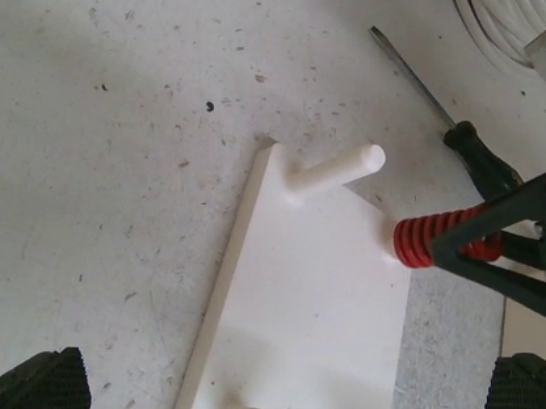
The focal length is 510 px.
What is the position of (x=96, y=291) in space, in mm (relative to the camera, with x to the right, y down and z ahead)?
(-74, 37, 217)

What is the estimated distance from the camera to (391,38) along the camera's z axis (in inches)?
15.40

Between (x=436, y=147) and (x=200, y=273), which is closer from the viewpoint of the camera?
(x=200, y=273)

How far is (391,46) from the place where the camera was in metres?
0.38

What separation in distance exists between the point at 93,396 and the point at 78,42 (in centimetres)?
15.7

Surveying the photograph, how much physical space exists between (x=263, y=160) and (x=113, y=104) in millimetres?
80

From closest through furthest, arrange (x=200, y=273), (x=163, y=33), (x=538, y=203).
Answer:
(x=538, y=203) → (x=200, y=273) → (x=163, y=33)

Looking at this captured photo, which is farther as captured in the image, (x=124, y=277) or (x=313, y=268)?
(x=313, y=268)

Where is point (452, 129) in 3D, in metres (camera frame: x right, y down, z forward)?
(0.139, -0.059, 0.393)

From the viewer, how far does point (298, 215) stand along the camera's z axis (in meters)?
0.27

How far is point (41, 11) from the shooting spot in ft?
0.76

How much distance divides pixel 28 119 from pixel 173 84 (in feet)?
0.24

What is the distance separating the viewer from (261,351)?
24.0 centimetres

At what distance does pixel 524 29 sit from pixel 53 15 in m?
0.39

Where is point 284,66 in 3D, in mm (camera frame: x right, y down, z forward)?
(7, -85, 313)

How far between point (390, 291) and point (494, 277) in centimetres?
6.8

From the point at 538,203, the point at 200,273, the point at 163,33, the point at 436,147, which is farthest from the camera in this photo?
the point at 436,147

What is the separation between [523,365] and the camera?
0.294ft

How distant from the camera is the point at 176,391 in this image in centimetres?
22.8

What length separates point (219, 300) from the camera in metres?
0.24

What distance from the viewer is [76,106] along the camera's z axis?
0.23 metres

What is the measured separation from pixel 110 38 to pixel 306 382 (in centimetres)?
19.2

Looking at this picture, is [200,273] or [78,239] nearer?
[78,239]
